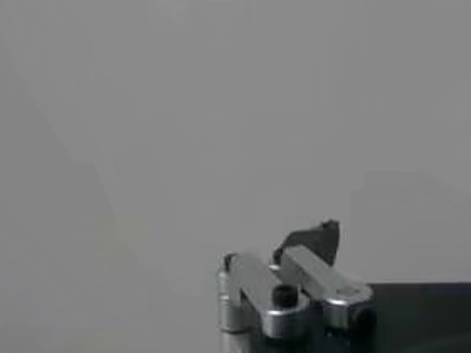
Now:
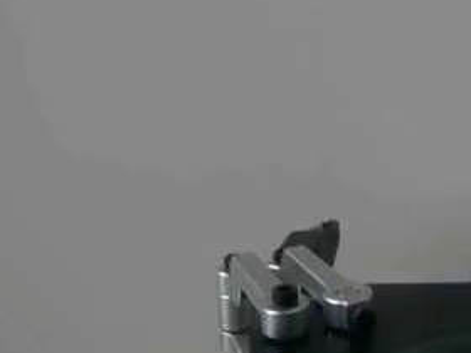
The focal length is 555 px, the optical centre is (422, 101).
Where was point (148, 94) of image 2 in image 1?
[311, 64]
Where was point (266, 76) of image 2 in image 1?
[412, 79]
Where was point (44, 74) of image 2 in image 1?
[234, 23]
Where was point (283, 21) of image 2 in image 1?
[441, 38]
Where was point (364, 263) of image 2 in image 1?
[439, 261]
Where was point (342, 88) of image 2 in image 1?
out of view
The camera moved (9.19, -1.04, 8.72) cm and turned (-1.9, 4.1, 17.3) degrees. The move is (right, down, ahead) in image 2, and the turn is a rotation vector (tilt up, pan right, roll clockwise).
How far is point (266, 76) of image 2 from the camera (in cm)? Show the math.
Same point in image 1: (412, 79)
Lens distortion: small
With the camera's turn undone = (412, 79) rotated by (1.9, -4.1, -17.3) degrees = (364, 71)
Shift in x = 364 - 266 = 98 px
Pixels from centre = 364 - 422 = -58 px
Depth = (focal length * move right - pixels from centre * move ahead) / shift = (555 * 9.19 - (-58) * 8.72) / 98 = (5100.45 - (-505.76)) / 98 = 5606.21 / 98 = 57.2 cm
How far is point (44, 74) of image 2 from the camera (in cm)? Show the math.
Same point in image 1: (234, 23)
Lens distortion: too large to triangulate
Depth: about 55.8 cm
